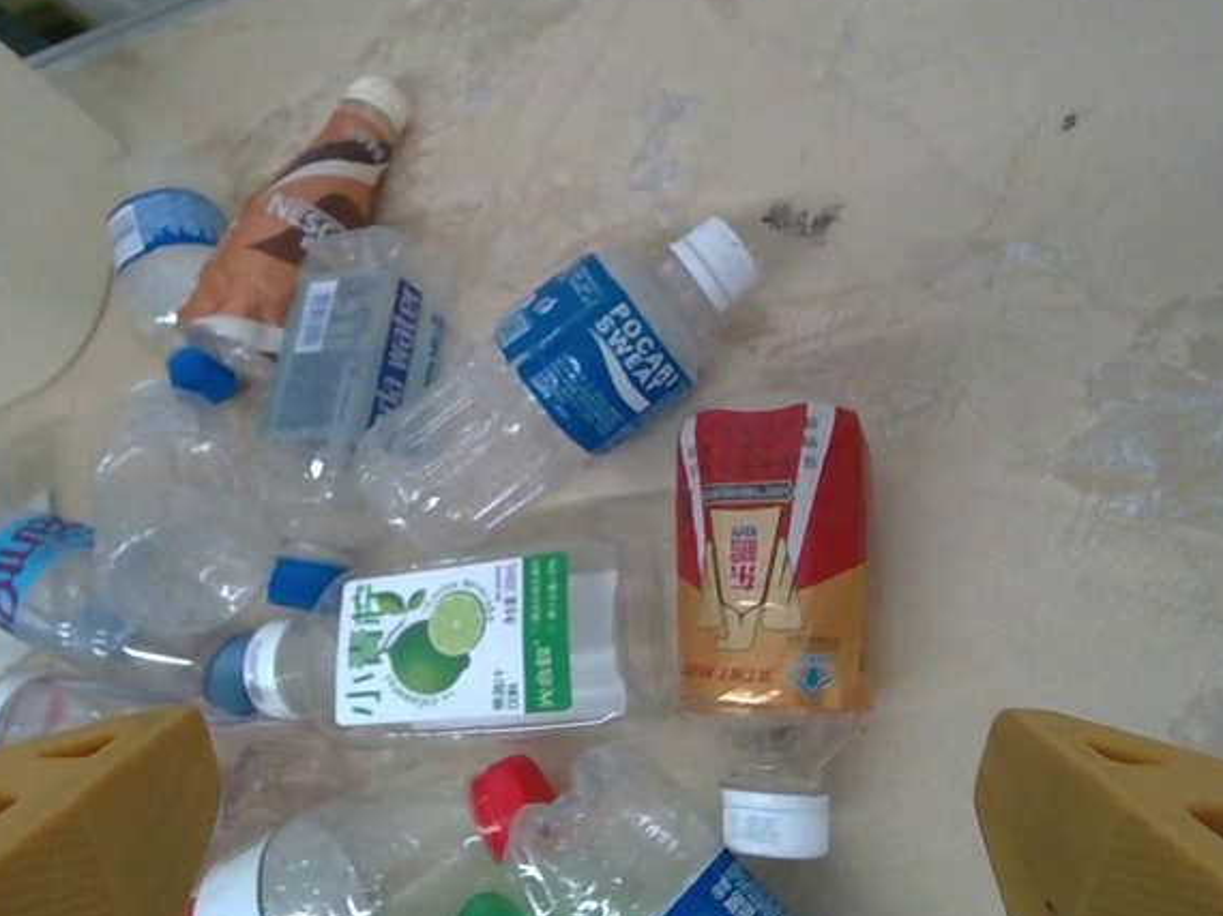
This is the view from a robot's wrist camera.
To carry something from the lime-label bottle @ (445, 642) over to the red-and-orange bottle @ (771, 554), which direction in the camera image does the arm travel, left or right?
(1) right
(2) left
1
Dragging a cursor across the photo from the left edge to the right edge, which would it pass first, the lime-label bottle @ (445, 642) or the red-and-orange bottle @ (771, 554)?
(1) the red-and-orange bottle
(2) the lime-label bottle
2
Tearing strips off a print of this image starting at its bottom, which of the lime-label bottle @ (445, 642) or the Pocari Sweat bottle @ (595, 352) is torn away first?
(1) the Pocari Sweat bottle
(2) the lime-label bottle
2
